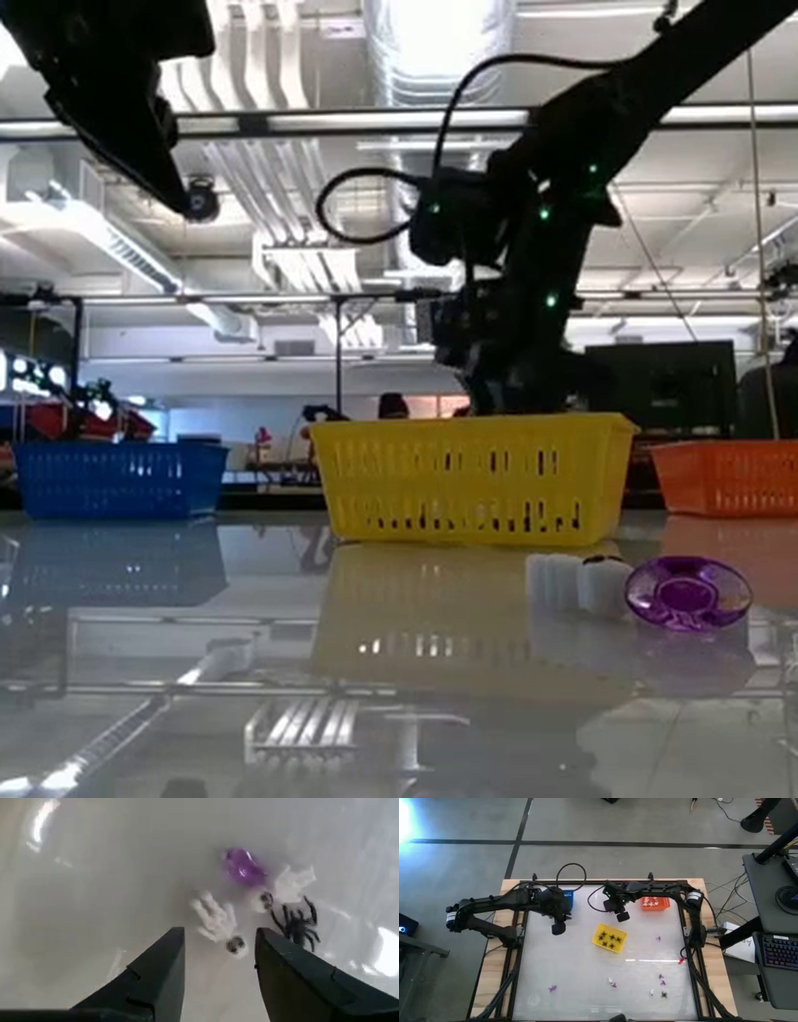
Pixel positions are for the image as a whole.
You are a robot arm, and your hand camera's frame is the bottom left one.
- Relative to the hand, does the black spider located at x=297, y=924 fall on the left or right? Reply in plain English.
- Measured against the claw, the black spider located at x=297, y=924 lies right.
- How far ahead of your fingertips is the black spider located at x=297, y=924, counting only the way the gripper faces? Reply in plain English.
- Measured along the approach axis, the fingertips are short of the black spider located at x=297, y=924 by 5.1 cm.
